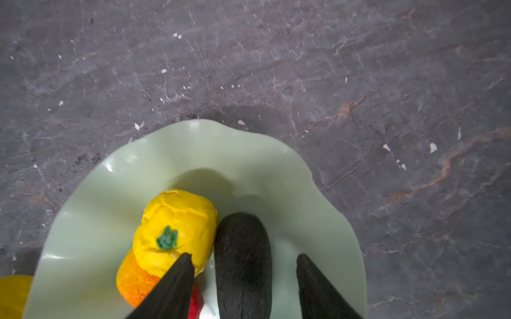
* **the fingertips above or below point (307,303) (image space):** above
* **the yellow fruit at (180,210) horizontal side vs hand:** left
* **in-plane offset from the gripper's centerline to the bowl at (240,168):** 3 mm left, 11 mm up
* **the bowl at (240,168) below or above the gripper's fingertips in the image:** above
